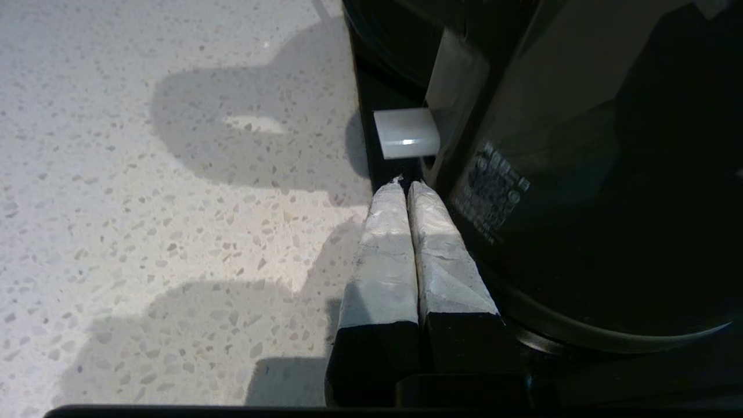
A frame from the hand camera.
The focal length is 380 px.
> How far off is the object at x=407, y=134 from whoever took this picture? (in meters) Round it.
0.12 m
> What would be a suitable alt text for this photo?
A gripper with two pale-wrapped fingers points at a shiny dark object beside a light speckled surface.
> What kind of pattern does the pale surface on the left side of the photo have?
It has a speckled pattern of small, irregular grey and tan flecks.
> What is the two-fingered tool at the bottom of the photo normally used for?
It is normally used for grasping and holding objects.
